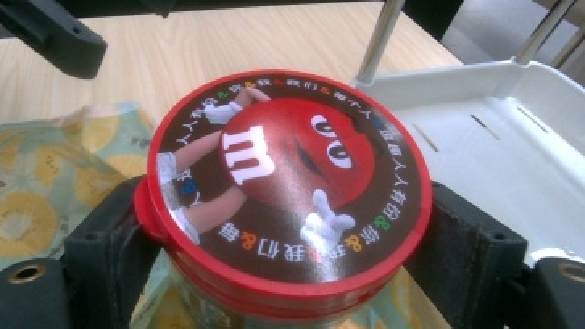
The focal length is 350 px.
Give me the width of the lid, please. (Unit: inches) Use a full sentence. A grasp on the lid requires a jaw opening of about 2.1 in.
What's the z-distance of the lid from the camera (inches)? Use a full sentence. Seen from the camera, the lid lies at a depth of 2.5 in.
